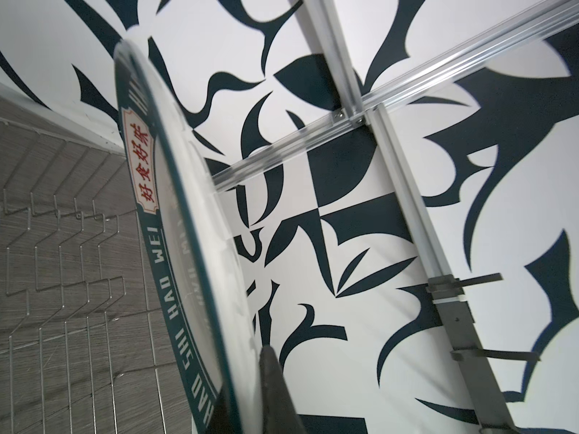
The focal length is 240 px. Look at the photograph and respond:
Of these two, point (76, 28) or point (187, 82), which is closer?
point (76, 28)

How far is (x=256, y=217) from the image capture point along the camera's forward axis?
21.97 inches

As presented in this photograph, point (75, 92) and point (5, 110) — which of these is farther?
point (75, 92)

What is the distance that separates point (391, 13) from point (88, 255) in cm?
55.2

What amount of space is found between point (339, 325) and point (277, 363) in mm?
378

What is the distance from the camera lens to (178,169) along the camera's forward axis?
0.210 feet

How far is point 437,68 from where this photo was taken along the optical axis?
0.45m

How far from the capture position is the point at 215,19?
320 mm

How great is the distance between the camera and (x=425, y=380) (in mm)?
364

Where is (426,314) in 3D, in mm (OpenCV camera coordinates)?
(193, 132, 385)

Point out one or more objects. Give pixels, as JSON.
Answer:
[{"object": "teal-rimmed lettered plate", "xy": [184, 225]}, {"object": "wire dish rack", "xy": [35, 263]}]

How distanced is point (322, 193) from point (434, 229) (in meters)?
0.19

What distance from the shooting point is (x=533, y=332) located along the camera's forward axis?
0.34 m

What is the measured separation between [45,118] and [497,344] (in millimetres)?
701

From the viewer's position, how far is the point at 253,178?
59.3 centimetres

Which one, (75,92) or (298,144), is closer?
(75,92)

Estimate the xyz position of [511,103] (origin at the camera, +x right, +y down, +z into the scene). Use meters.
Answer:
(0.322, -0.156, 0.416)

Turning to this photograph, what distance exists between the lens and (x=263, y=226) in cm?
54.4
